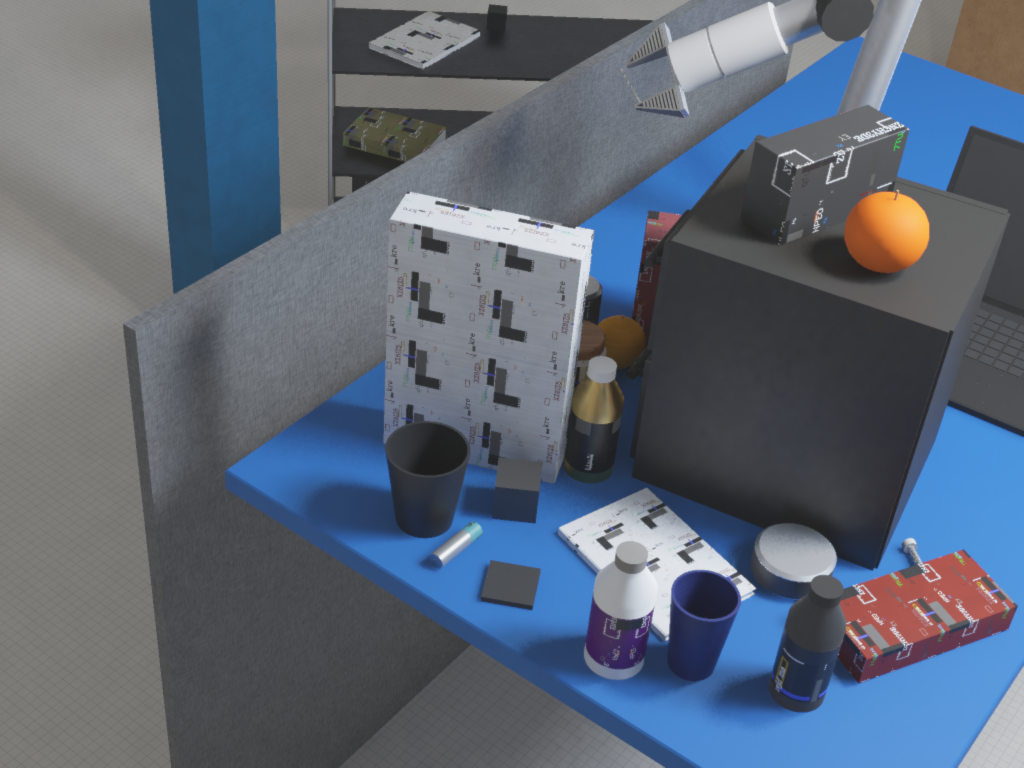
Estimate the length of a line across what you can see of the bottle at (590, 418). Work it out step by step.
Real span ≈ 5.4 cm
Edge pixels: (570, 416), (620, 423)
Span in pixels = √((620 - 570)² + (423 - 416)²) = 50 px
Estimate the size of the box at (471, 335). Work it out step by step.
Real span ≈ 20.4 cm
Edge pixels: (387, 324), (578, 351)
Span in pixels = √((578 - 387)² + (351 - 324)²) = 193 px
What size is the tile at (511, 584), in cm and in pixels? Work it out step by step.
Real span ≈ 5.3 cm
Edge pixels: (485, 580), (536, 589)
Span in pixels = √((536 - 485)² + (589 - 580)²) = 52 px
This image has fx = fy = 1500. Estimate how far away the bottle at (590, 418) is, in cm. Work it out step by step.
Distance = focal length × real span / span in pixels = 1500 × 5.4 / 50 = 162.0 cm
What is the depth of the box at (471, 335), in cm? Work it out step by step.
Distance = focal length × real span / span in pixels = 1500 × 20.4 / 193 = 158.5 cm
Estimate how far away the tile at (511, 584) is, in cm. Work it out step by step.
Distance = focal length × real span / span in pixels = 1500 × 5.3 / 52 = 152.9 cm
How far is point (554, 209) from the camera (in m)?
2.25
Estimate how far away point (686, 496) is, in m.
1.66
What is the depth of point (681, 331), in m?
1.54
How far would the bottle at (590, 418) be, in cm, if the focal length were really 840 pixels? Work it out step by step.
Distance = focal length × real span / span in pixels = 840 × 5.4 / 50 = 90.7 cm
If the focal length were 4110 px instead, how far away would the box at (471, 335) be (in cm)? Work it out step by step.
Distance = focal length × real span / span in pixels = 4110 × 20.4 / 193 = 434.4 cm
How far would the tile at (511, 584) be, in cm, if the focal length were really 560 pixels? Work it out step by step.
Distance = focal length × real span / span in pixels = 560 × 5.3 / 52 = 57.1 cm
